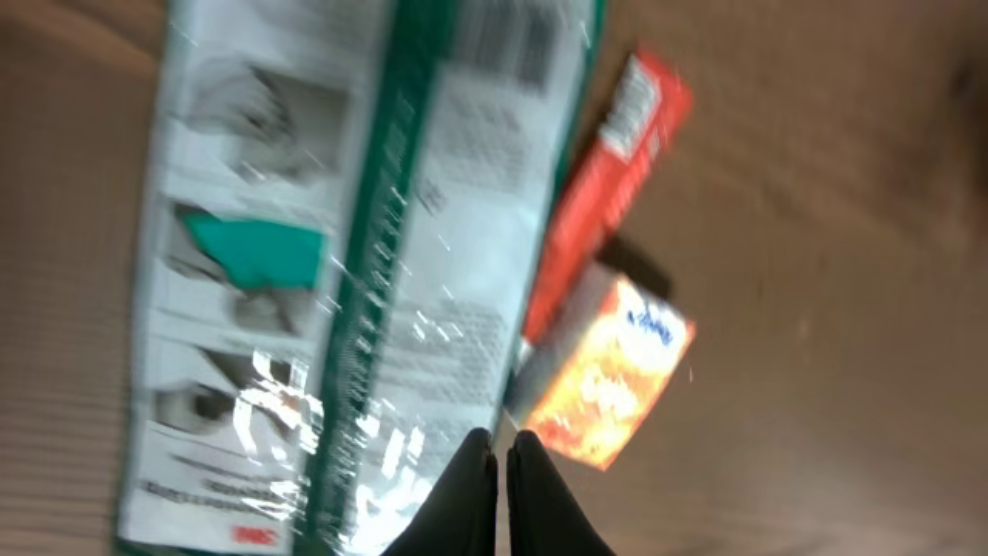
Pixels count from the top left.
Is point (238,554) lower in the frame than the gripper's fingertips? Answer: Yes.
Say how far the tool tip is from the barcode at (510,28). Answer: 141 mm.
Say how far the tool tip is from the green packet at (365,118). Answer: 119 mm.
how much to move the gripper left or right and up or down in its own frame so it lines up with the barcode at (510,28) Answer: Right: 5 mm, then up: 74 mm.
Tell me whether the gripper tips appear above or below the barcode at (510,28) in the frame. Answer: Below.
